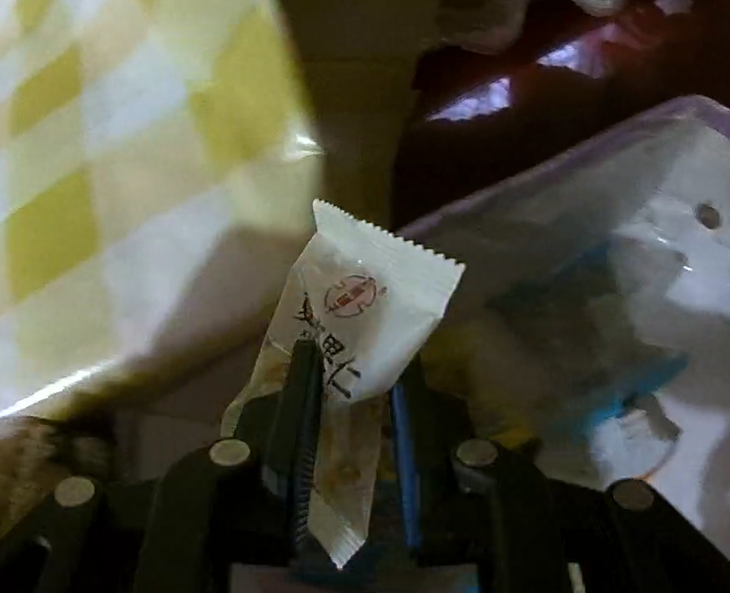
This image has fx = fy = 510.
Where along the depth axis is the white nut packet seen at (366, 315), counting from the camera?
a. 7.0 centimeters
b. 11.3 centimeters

b.

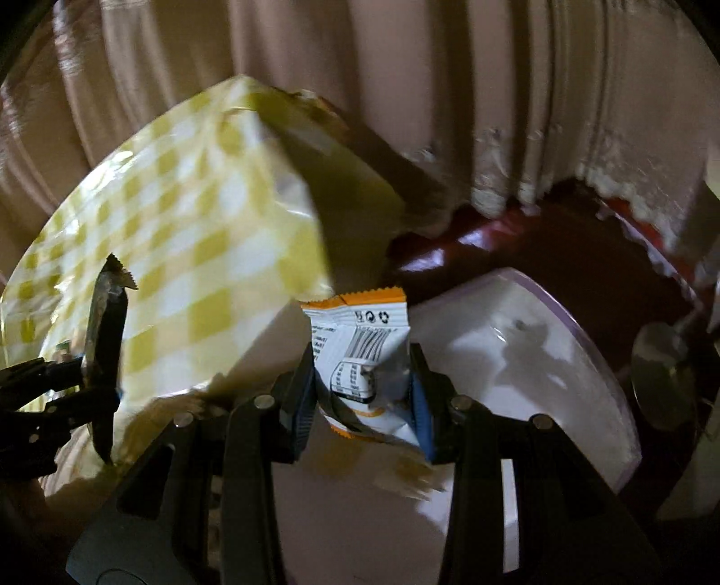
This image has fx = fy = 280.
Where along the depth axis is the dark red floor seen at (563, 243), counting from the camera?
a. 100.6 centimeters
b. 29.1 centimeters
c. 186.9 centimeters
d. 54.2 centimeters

a.

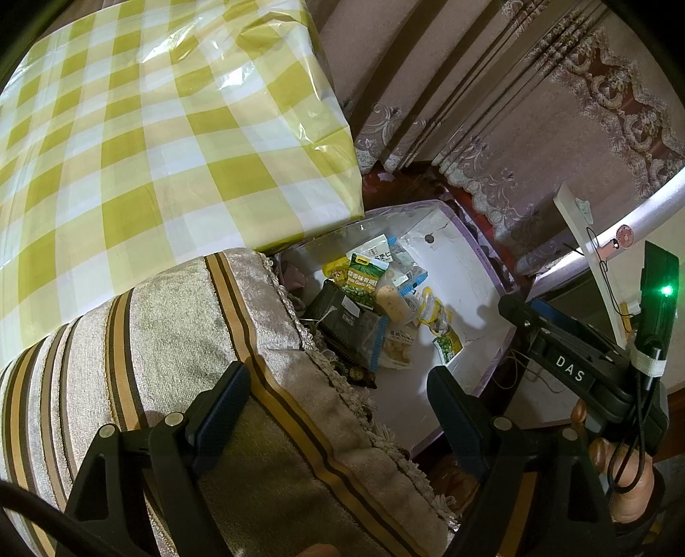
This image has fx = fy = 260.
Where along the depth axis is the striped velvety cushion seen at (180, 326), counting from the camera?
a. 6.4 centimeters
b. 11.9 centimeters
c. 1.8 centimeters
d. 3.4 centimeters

b.

